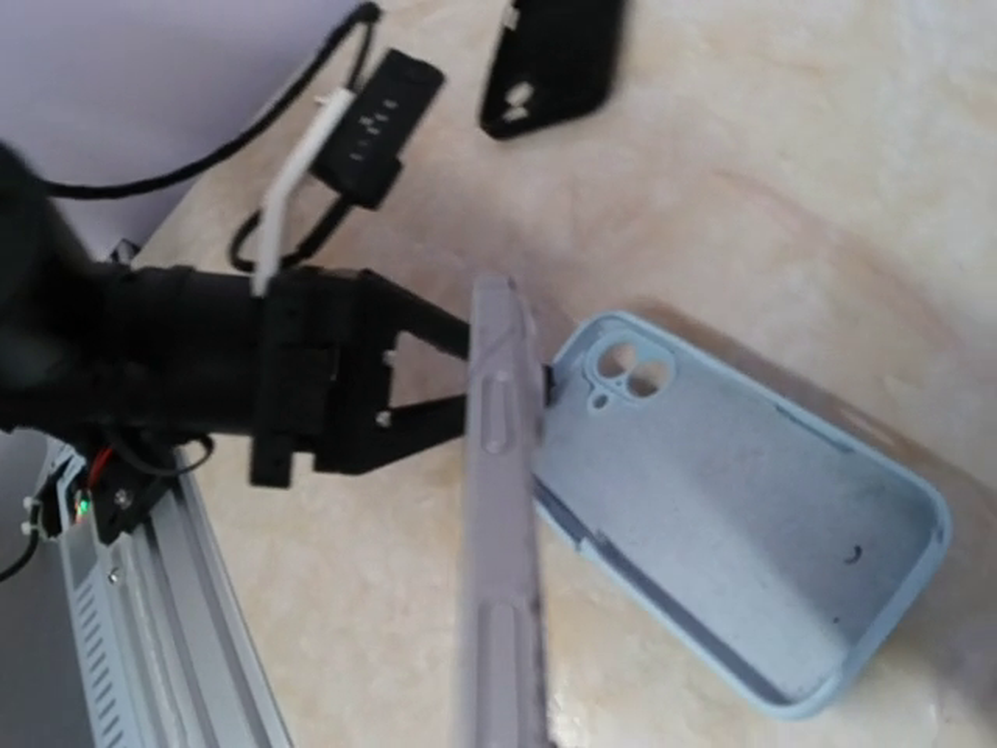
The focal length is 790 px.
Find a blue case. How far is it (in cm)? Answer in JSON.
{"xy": [781, 544], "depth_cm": 22.1}
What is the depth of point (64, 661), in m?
0.431
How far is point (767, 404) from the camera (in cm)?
24.5
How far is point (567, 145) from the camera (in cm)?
38.1
